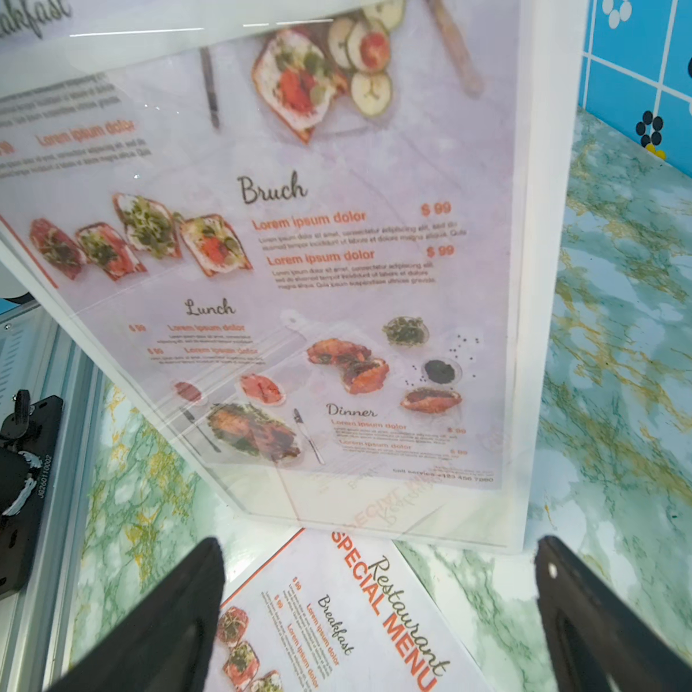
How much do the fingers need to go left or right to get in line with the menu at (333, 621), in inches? Centering the tool tip on the menu at (333, 621) calls for a sideways translation of 1.1in left.
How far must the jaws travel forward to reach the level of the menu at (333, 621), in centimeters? In the gripper's forward direction, the gap from the tips to the menu at (333, 621) measures 10.0cm.
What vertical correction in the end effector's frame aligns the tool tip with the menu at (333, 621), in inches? The TCP, moving up or down in the gripper's own frame to center on the menu at (333, 621), needs to go 8.0in down.
